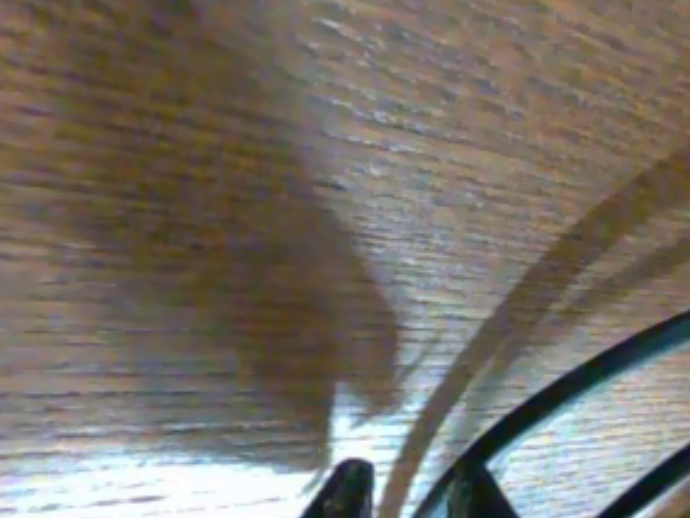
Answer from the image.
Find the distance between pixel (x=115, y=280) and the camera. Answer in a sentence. I'd say 7.7 centimeters.
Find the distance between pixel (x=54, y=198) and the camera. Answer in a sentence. It's roughly 7.1 centimeters from the lens.
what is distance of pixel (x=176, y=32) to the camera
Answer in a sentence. It's roughly 6.8 centimeters from the lens.
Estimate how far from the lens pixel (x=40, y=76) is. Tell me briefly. Looks like 6.5 centimeters.
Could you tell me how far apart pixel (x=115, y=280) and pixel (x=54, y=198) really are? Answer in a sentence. It's about 1.0 centimeters.
